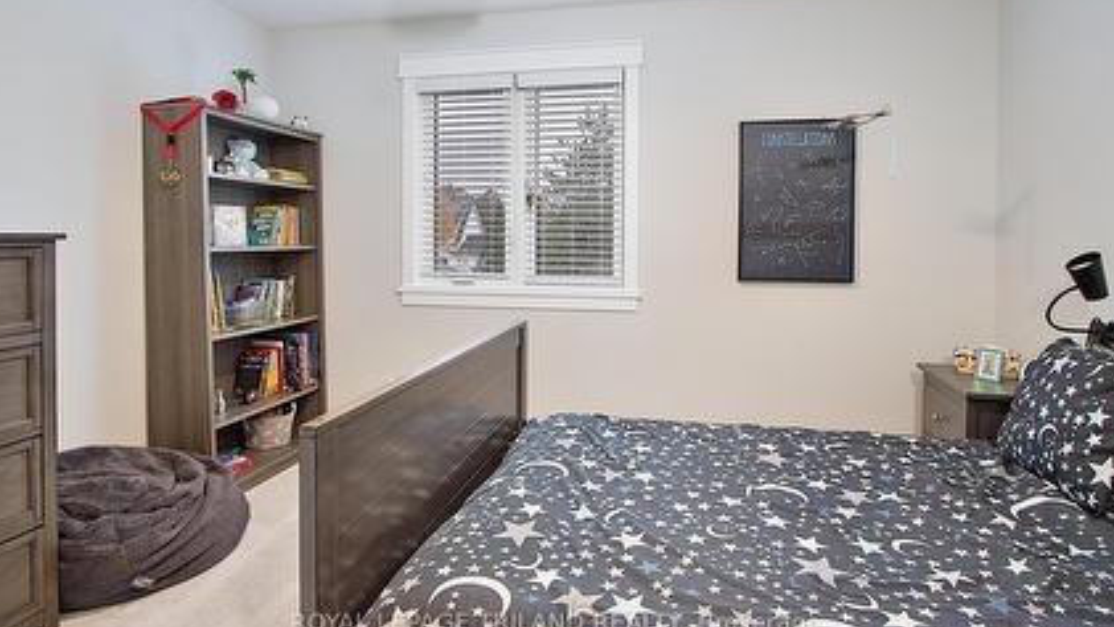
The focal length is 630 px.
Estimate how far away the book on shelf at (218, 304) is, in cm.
296.8
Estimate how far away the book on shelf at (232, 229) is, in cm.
302.3
